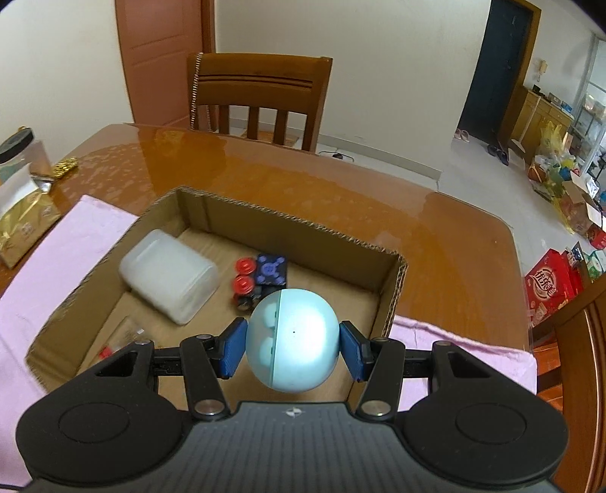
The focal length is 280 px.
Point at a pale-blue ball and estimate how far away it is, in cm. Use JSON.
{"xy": [294, 339], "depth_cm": 12.1}
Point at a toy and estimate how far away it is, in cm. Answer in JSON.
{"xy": [261, 277], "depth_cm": 25.0}
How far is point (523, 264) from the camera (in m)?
1.336
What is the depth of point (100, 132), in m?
0.539
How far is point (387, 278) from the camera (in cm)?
25.4
